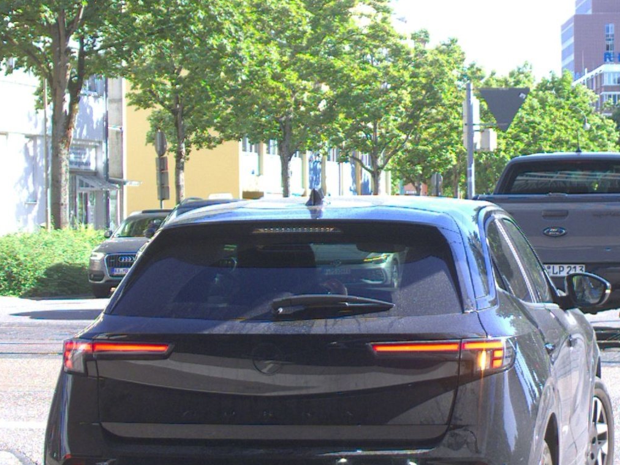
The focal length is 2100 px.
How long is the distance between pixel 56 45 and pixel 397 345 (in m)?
41.8

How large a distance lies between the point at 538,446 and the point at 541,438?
255mm

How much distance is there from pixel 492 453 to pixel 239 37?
4292 cm

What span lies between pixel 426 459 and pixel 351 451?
29 centimetres

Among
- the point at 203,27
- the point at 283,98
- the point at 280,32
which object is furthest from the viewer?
the point at 283,98

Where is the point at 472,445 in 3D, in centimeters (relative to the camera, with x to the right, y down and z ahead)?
(52, 68, 674)

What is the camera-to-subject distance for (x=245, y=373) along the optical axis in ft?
22.3

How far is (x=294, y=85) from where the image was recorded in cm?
5806

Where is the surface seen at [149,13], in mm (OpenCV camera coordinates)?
(-3702, -5039, 48565)

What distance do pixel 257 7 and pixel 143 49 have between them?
340cm

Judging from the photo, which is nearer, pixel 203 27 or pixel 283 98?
pixel 203 27

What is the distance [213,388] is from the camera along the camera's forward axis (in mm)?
6806

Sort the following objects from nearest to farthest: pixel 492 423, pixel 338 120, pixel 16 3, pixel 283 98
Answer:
pixel 492 423
pixel 16 3
pixel 283 98
pixel 338 120

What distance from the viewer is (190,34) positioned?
165 ft

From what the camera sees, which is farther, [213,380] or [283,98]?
[283,98]

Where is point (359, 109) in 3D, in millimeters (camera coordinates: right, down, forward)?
(1677, -4110, 70897)

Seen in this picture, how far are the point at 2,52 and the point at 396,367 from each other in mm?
43766

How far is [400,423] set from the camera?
669 centimetres

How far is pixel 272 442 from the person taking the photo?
267 inches

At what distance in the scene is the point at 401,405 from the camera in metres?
6.85

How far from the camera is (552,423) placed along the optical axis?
6831mm

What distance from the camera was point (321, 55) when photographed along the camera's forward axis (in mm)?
56190

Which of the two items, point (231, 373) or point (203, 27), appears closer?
point (231, 373)
